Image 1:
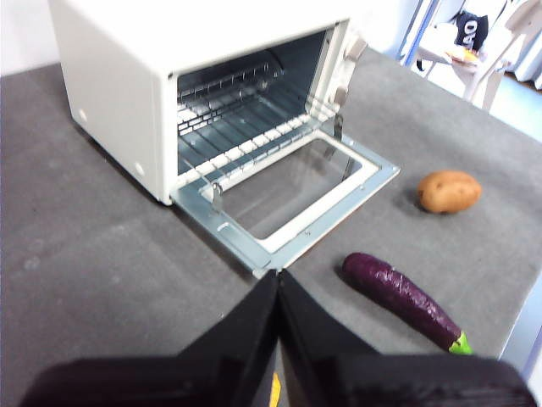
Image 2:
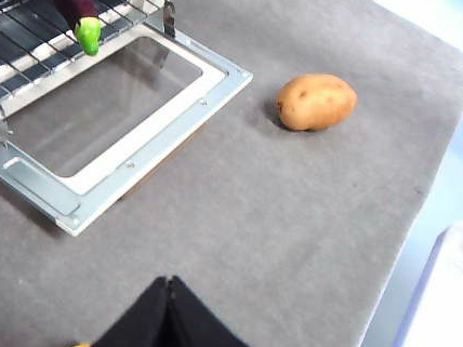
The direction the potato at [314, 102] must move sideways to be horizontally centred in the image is left.
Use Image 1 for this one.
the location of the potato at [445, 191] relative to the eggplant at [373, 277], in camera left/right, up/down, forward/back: 5.1 inches to the right, 4.0 inches up and 4.4 inches forward
